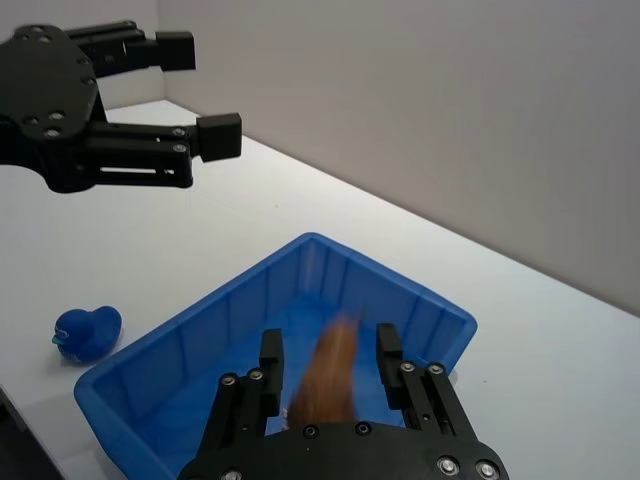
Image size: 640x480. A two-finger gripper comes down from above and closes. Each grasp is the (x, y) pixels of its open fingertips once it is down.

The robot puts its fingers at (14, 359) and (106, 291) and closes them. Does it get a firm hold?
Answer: No

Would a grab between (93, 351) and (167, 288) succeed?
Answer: No

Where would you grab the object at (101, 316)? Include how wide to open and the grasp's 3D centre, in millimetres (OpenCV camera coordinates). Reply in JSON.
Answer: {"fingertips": [[49, 377], [133, 303]], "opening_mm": 89, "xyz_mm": [-188, 82, 332]}

